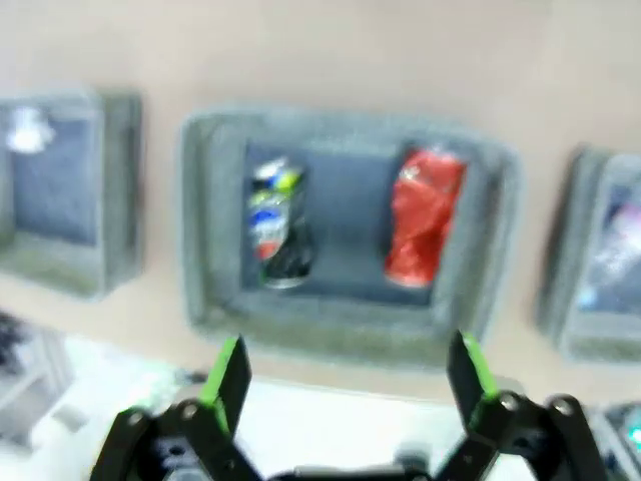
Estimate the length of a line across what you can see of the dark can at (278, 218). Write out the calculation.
Actual span ≈ 11.7 cm
Endpoints: (273, 160), (285, 288)
Apparent span = √((285 - 273)² + (288 - 160)²) = 129 px
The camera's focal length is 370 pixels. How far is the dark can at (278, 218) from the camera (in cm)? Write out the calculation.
Depth = focal length · actual span / apparent span = 370 · 11.7 / 129 = 33.6 cm
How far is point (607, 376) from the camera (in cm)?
38.8
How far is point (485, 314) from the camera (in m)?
0.307
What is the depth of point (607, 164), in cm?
25.4
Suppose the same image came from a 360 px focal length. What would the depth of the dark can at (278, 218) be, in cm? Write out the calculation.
Depth = focal length · actual span / apparent span = 360 · 11.7 / 129 = 32.7 cm
